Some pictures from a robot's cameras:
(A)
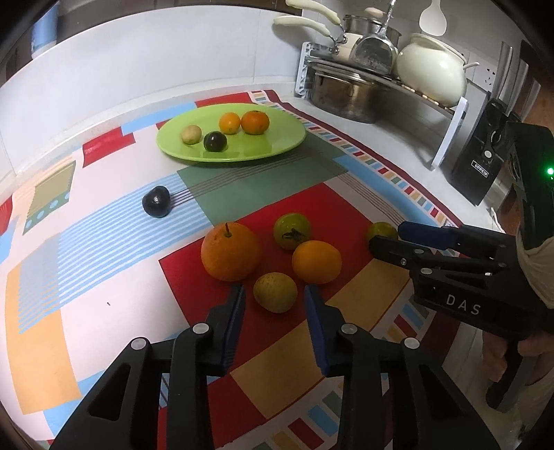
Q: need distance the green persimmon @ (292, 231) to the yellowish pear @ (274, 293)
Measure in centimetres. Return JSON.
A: {"estimate_cm": 4.9}
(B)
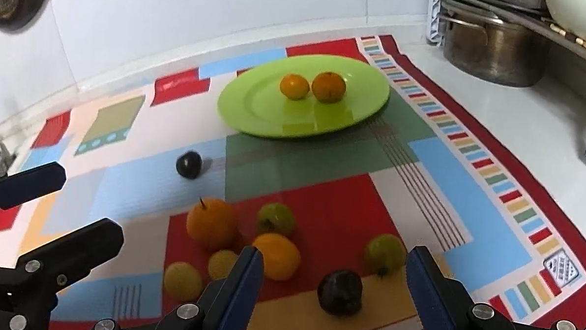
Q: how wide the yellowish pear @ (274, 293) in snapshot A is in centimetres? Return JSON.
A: {"estimate_cm": 2.7}
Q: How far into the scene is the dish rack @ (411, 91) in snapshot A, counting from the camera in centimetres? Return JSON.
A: {"estimate_cm": 26.4}
